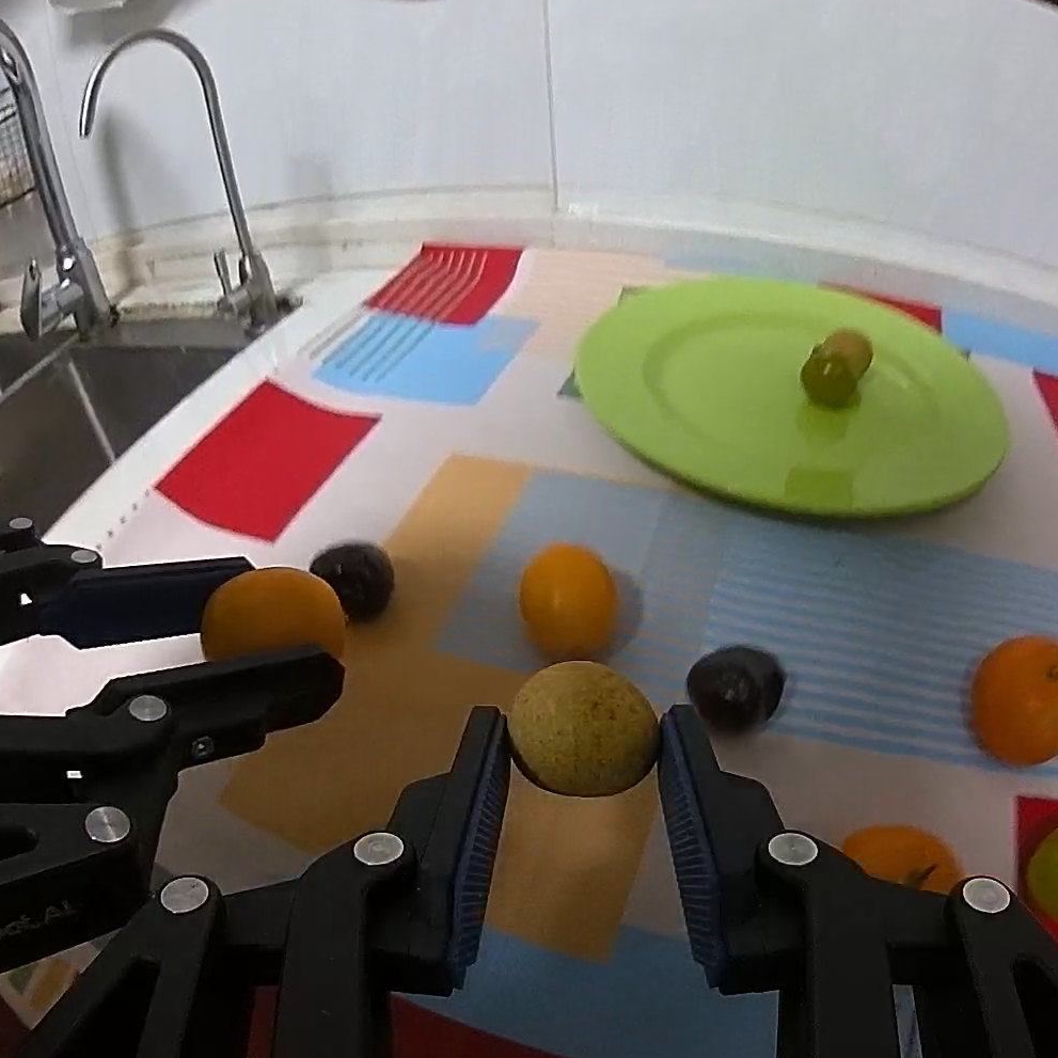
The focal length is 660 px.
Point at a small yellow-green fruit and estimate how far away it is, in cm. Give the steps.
Pixel: (582, 727)
Edge pixels: (508, 729), (657, 729)
Apparent size = 657 − 508 = 149 px
Physical size ≈ 2.5 cm
Depth = focal length × physical size ÷ apparent size = 660 × 2.5 ÷ 149 = 11.1 cm
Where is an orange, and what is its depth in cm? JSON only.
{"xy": [1027, 689], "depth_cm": 16.0}
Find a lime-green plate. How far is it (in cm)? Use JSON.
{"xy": [689, 370], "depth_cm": 33.1}
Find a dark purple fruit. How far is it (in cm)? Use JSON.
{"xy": [357, 568], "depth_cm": 21.4}
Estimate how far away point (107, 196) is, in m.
0.52
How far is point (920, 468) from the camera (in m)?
0.26
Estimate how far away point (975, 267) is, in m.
0.36
